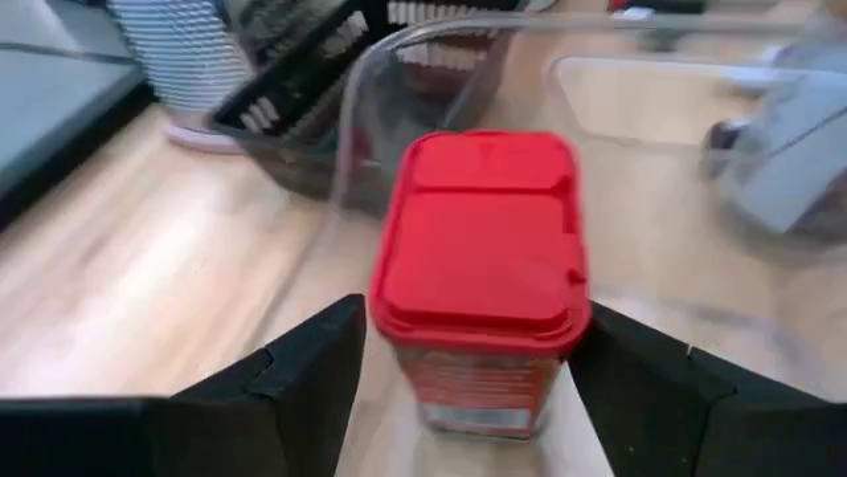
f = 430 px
<question>Tell me whether the hand should shift up or down, as the wrist camera sees it, to point at the red-lidded jar seen at (481, 310). Format: JSON</question>
<answer>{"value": "up"}</answer>
<question>What's the range from the camera to the red-lidded jar seen at (481, 310) in cm? A rough figure will do. Format: JSON</question>
<answer>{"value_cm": 8}</answer>
